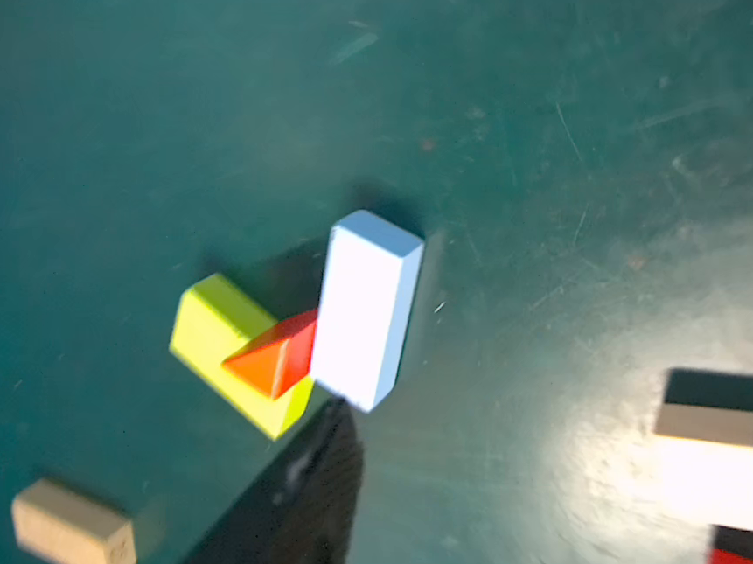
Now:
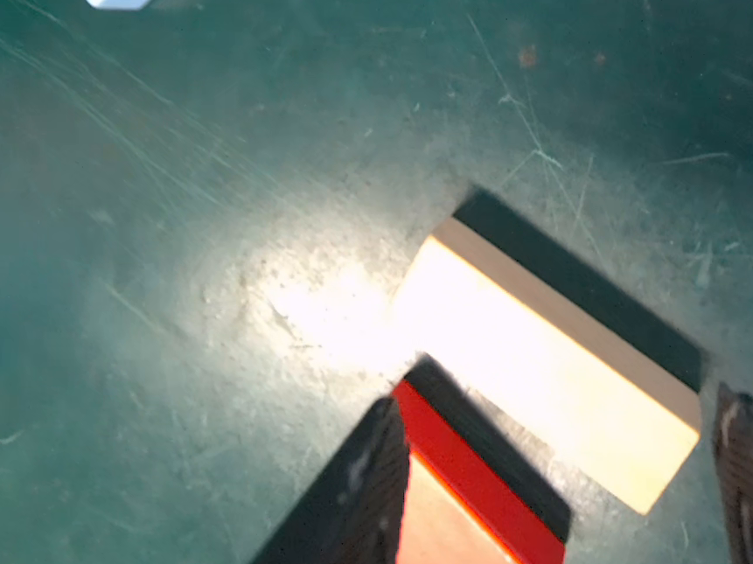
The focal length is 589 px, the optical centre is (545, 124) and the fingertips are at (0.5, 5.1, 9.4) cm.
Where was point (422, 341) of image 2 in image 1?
[702, 514]
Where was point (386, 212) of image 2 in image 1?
[618, 426]
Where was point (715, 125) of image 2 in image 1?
out of view
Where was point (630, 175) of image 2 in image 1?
out of view
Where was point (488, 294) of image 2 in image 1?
[718, 450]
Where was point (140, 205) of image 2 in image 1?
[466, 518]
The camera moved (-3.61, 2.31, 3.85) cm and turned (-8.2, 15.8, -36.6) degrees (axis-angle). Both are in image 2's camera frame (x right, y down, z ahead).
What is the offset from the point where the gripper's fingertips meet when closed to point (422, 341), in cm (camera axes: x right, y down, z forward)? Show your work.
In image 1: (702, 514)
Lens distortion: small, but non-square pixels can throw off triangulation
Depth ≈ 14.5 cm
Right of the camera ≈ -3.0 cm
Down from the camera ≈ 5.0 cm
From the fingertips = (right, down, depth) − fingertips = (-3.0, 5.0, 14.5) − (0.5, 5.1, 9.4) = (-3.5, -0.1, 5.1) cm
If I closed now, would that point be between the fingertips? no
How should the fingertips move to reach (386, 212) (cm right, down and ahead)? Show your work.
In image 1: (618, 426)
Lens distortion: small, but non-square pixels can throw off triangulation
Depth ≈ 15.7 cm
Right of the camera ≈ -4.2 cm
Down from the camera ≈ 2.2 cm
From the fingertips = (right, down, depth) − fingertips = (-4.2, 2.2, 15.7) − (0.5, 5.1, 9.4) = (-4.7, -2.9, 6.3) cm
If I closed now, would that point be between the fingertips? no
